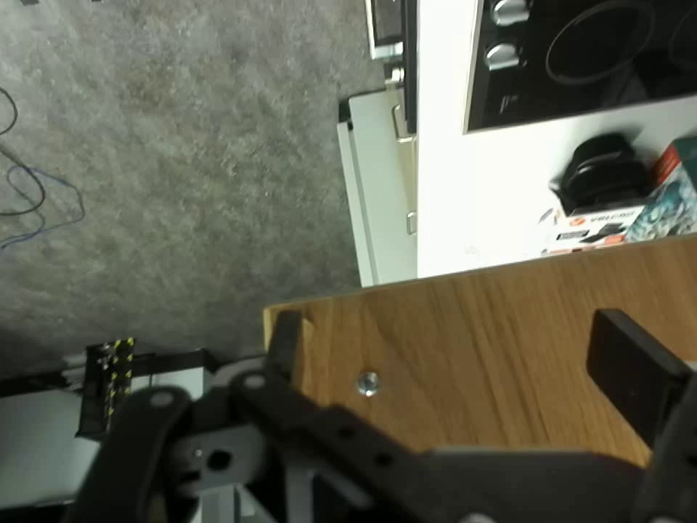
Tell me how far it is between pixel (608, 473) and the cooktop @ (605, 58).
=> 86.5 centimetres.
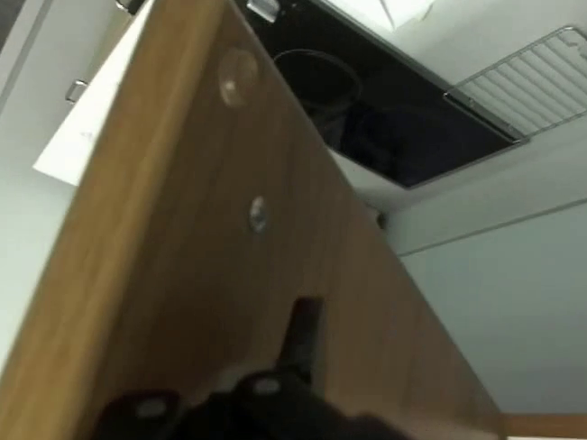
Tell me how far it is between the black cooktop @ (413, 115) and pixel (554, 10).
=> 31.4 centimetres.
